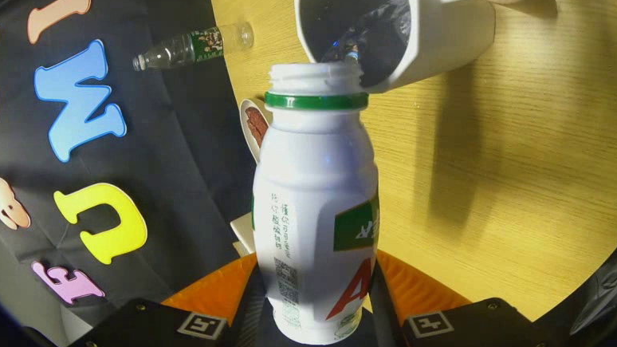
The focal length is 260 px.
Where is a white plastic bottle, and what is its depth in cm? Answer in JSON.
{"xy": [316, 205], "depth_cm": 8.5}
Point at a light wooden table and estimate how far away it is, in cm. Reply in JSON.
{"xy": [522, 173], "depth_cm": 14.8}
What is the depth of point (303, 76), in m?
0.08
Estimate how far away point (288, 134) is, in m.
0.09
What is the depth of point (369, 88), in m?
0.10
